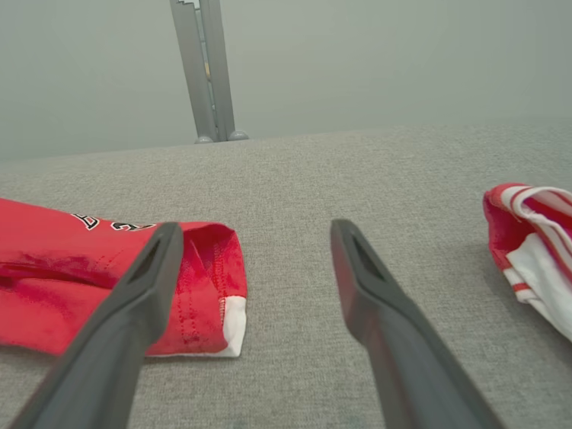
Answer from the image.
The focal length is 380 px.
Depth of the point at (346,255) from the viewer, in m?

About 0.092 m

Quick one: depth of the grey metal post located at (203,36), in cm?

About 60.1 cm

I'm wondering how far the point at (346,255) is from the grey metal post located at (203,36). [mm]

About 612 mm

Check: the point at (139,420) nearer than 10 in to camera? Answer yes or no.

Yes

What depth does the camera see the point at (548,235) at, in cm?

About 17.8 cm

